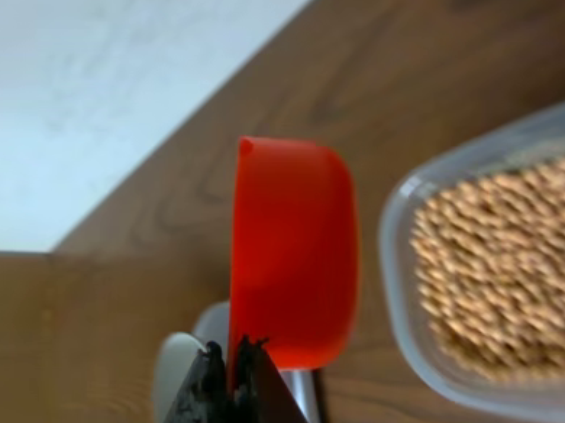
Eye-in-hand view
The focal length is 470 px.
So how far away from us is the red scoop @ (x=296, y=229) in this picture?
Around 10.7 centimetres
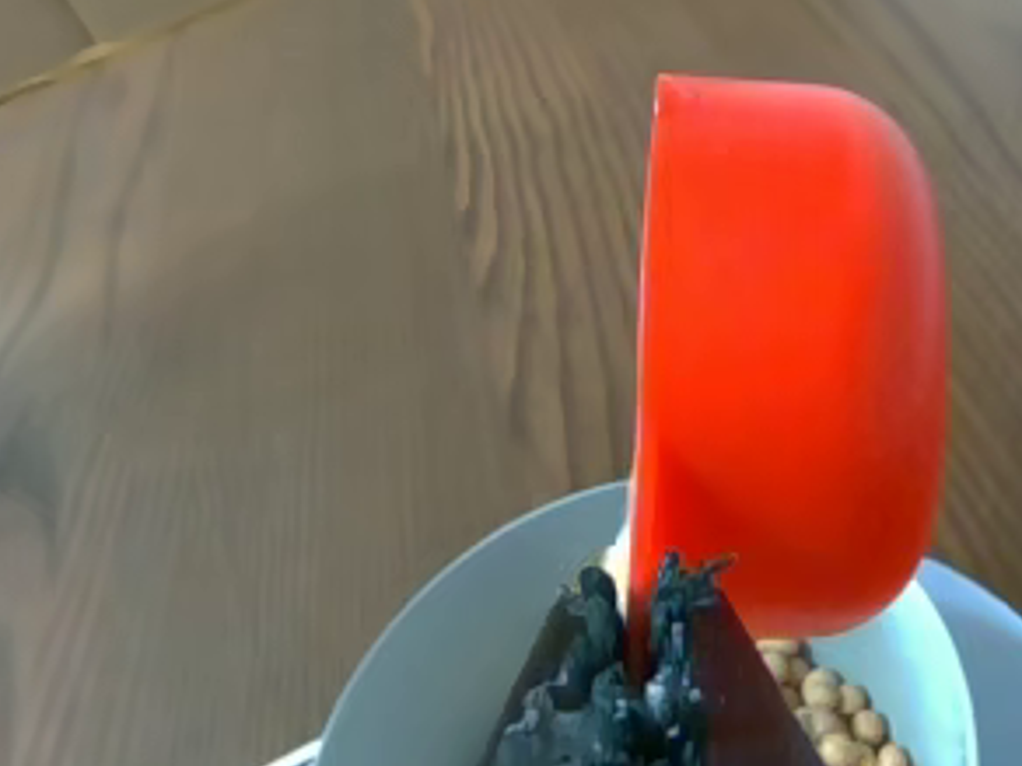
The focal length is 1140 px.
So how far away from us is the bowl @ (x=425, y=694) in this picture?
Around 23.1 centimetres
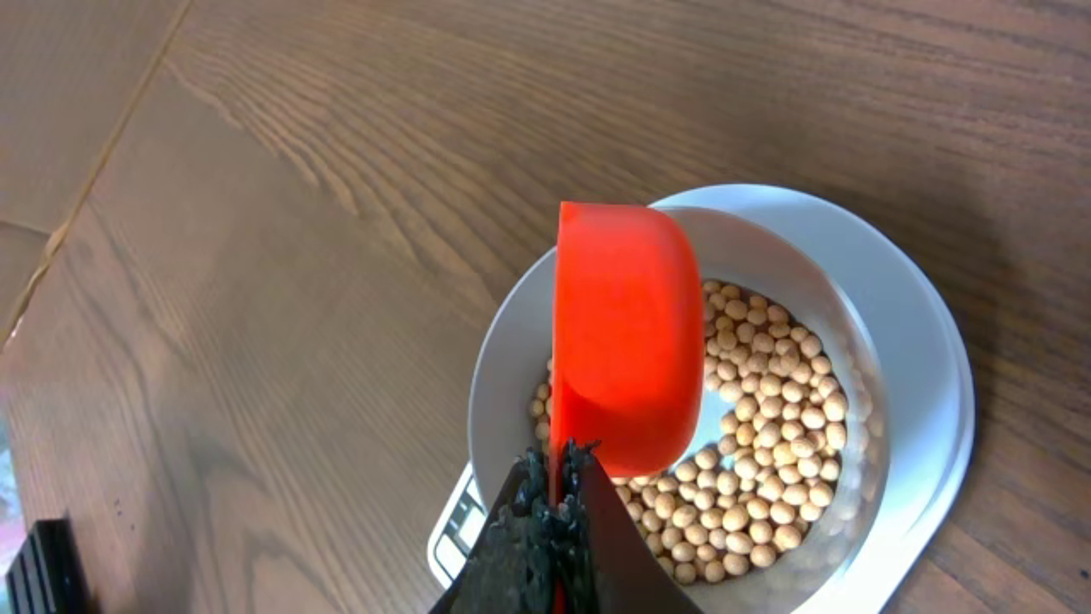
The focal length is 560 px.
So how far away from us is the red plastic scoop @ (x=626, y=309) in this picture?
Around 10.4 centimetres
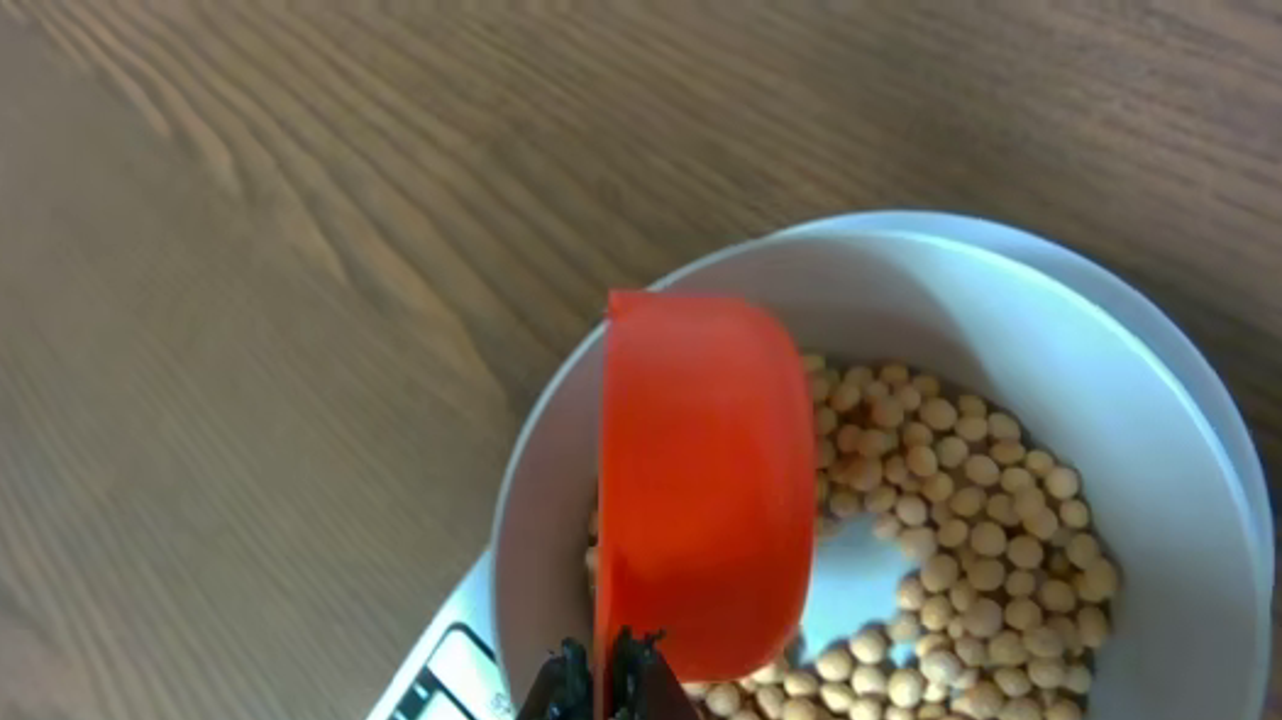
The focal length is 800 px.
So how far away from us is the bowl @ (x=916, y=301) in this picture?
Around 15.2 centimetres
